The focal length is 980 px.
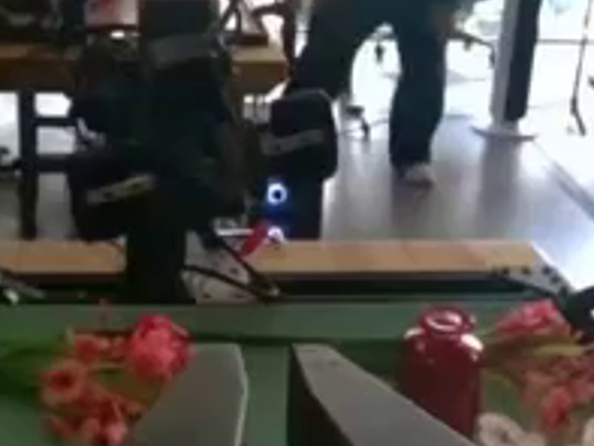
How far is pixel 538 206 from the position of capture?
317.6cm

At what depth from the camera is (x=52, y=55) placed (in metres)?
1.631

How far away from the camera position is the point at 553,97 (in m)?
3.914

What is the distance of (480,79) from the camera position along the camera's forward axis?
3921 millimetres

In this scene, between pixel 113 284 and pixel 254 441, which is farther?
pixel 113 284

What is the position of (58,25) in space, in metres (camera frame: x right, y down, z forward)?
(-0.423, -0.350, 1.696)

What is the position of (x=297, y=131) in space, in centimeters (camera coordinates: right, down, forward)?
(-0.2, -6.6, 70.6)

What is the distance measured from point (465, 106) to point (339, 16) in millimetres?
1147

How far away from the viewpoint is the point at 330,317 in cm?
82.8

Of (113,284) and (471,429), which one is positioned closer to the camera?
(471,429)

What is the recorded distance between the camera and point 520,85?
3730 millimetres

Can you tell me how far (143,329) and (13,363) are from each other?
102 millimetres

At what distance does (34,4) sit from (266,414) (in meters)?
1.264

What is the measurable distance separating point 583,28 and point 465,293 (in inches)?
122.34

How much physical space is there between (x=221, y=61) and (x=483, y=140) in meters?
3.121

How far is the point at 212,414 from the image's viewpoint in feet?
0.278

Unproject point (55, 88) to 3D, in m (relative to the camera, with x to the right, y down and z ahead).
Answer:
(-0.414, -0.230, 1.640)

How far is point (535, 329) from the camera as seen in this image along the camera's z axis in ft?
2.585

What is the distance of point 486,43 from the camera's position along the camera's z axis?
383.0 cm

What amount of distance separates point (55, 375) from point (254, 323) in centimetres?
18.1
